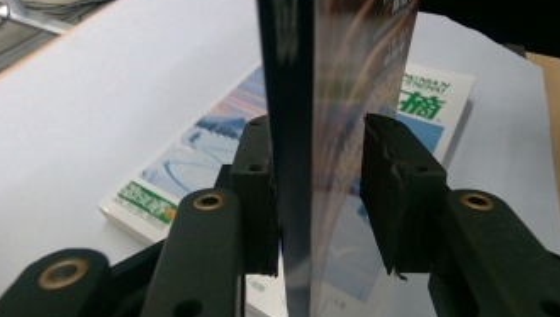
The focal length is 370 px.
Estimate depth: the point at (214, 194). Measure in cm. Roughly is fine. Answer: ~8 cm
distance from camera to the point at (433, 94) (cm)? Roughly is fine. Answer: ~31 cm
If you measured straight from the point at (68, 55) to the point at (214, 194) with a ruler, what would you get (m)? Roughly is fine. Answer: ~0.40 m
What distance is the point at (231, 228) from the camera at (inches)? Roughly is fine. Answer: ~3 in
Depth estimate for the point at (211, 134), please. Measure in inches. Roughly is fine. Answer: ~11 in
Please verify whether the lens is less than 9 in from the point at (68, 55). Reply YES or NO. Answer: NO
